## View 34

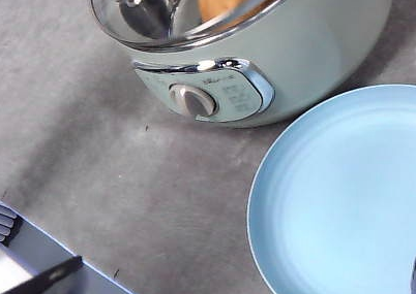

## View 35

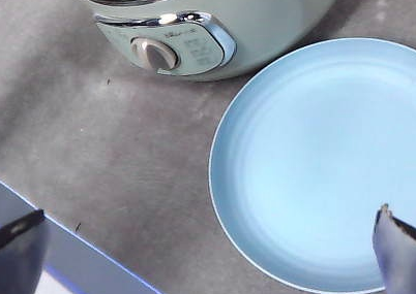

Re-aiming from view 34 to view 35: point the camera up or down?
down
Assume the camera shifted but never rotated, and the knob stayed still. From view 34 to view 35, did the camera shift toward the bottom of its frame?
yes
